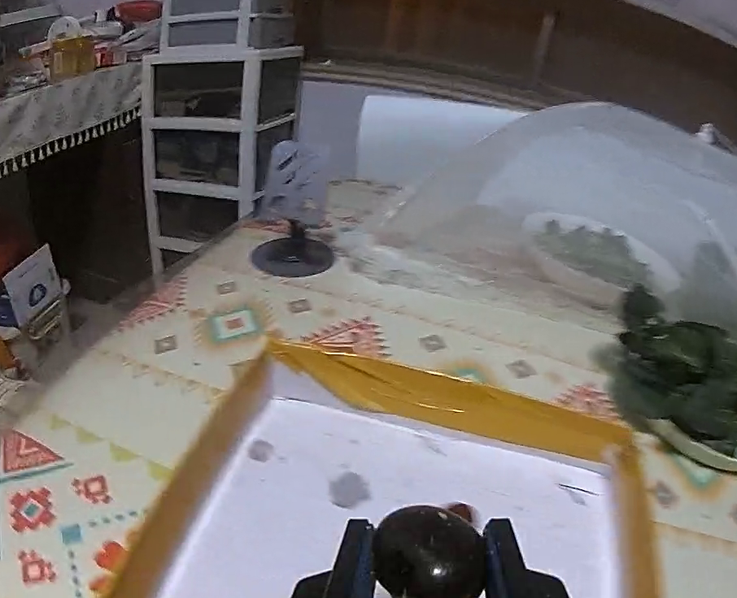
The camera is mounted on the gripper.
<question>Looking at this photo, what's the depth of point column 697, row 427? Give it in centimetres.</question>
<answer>~27.2 cm</answer>
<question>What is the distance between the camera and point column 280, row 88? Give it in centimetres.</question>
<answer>~135.1 cm</answer>
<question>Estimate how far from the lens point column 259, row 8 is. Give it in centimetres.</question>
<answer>~117.5 cm</answer>
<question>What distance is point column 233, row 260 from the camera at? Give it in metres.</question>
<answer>~0.473 m</answer>
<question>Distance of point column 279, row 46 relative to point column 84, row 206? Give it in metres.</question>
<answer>~0.813 m</answer>
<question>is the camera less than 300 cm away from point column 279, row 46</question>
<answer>Yes</answer>
